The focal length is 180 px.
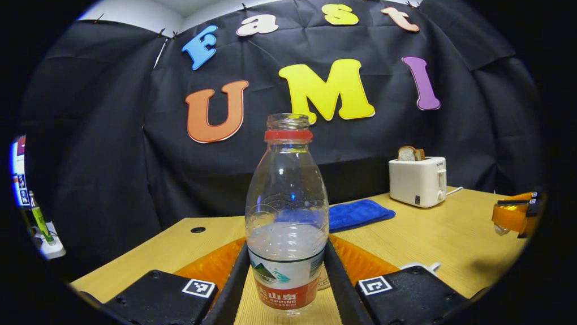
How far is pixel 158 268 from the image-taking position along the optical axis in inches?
9.25

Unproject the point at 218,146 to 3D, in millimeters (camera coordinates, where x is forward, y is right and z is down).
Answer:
(636, -262, -66)

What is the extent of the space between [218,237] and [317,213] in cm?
43.2

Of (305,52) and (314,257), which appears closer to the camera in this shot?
(314,257)

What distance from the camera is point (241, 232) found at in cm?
45.4

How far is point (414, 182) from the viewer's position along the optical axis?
432mm

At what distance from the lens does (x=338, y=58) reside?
0.606 metres

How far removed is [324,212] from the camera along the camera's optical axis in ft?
0.344

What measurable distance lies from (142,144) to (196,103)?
0.329 metres

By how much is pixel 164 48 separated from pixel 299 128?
4.091ft

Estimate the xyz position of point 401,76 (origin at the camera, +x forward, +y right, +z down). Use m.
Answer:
(0.562, 0.469, -0.405)

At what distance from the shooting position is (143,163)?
0.611 metres

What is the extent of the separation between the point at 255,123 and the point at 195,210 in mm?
471

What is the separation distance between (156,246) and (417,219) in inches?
26.92

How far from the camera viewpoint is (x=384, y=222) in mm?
382

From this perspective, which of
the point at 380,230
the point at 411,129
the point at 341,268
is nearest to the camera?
the point at 341,268

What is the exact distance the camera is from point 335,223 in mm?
405

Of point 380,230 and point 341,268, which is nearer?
point 341,268

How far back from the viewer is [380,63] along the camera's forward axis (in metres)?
0.582

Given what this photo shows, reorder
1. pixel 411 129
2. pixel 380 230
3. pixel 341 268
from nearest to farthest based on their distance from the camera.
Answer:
1. pixel 341 268
2. pixel 380 230
3. pixel 411 129

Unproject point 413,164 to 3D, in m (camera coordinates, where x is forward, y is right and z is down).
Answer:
(0.433, 0.362, 0.006)

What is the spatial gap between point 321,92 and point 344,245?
0.616m
